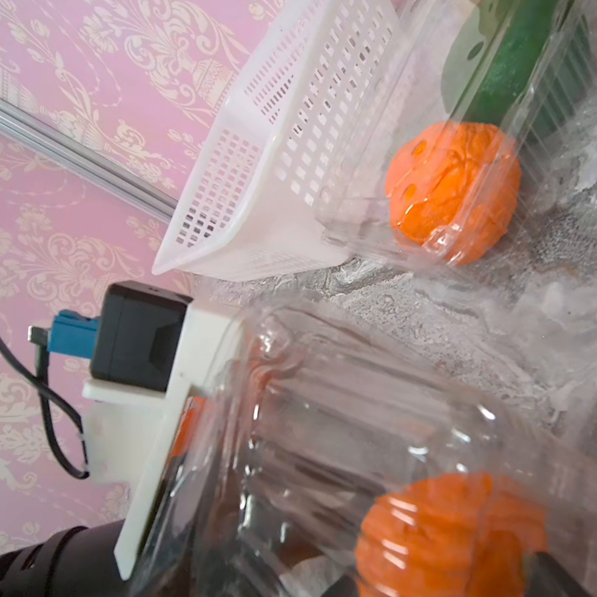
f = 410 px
As the camera sees it, are both 'the gripper isn't right of the green fruit at pixel (x=485, y=102)' and 'the green fruit at pixel (x=485, y=102) isn't left of the gripper' true?
Yes.
If the gripper shifted slightly left, as seen from its camera, would its distance to the bright orange at pixel (x=457, y=156) become smaller or larger?
Larger.
If this image were split down the middle into two tiles, which tile would hold the bright orange at pixel (x=457, y=156), right or left?
Right.
